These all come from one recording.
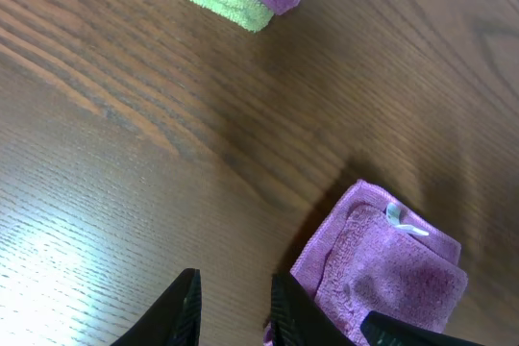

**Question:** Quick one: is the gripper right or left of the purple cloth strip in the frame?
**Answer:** Left

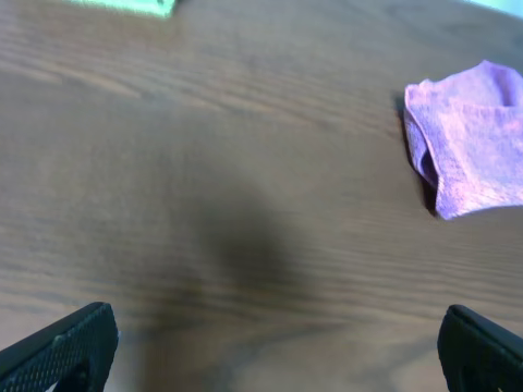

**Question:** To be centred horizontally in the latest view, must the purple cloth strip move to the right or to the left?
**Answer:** Left

